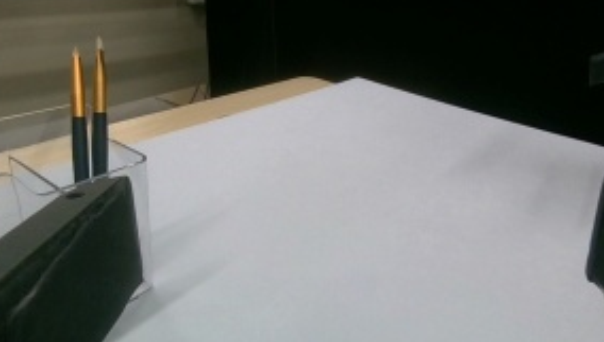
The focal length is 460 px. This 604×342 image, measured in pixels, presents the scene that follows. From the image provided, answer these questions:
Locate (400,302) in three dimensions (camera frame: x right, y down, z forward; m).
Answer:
(0.062, 0.082, 0.288)

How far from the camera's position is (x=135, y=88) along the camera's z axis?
1.746m

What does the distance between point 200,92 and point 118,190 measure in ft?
6.737

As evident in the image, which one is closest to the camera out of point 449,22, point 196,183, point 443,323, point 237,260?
point 443,323

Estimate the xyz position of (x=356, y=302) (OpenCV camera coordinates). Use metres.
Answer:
(0.034, 0.081, 0.284)

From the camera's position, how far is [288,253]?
32.1cm

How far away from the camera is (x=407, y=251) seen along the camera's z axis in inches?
13.20

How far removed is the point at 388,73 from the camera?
145.5 centimetres

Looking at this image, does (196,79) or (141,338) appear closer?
(141,338)

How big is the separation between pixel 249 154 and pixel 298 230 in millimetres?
135

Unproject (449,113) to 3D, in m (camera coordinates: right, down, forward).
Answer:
(0.202, -0.078, 0.620)

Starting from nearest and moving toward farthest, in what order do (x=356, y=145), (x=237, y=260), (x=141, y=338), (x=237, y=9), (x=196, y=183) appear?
(x=141, y=338) < (x=237, y=260) < (x=196, y=183) < (x=356, y=145) < (x=237, y=9)

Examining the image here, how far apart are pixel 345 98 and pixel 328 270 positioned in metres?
0.372

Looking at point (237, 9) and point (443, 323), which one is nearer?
point (443, 323)

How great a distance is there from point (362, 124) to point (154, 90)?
144.7 centimetres

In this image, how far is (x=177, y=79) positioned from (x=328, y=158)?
61.86 inches

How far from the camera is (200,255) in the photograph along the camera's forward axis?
31.1cm

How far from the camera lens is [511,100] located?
122.8cm

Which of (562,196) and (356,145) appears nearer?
(562,196)

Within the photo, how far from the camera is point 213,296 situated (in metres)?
0.279

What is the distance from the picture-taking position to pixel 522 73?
1.190 meters

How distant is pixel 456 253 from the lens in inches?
13.32
